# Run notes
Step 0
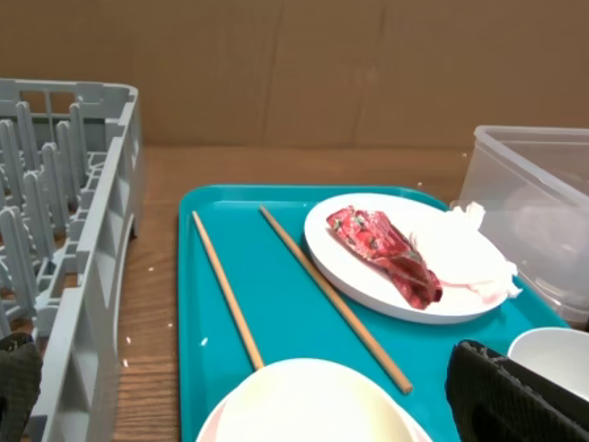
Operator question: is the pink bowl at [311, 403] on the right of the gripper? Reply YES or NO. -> YES
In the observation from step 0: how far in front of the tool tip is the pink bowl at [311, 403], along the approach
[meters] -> 0.087 metres
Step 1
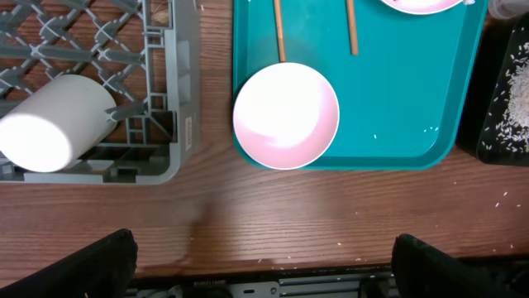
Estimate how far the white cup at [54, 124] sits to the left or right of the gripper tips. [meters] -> 0.172 metres to the left
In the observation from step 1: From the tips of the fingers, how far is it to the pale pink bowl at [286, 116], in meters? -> 0.252 metres
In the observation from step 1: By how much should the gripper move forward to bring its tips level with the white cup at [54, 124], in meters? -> 0.133 metres
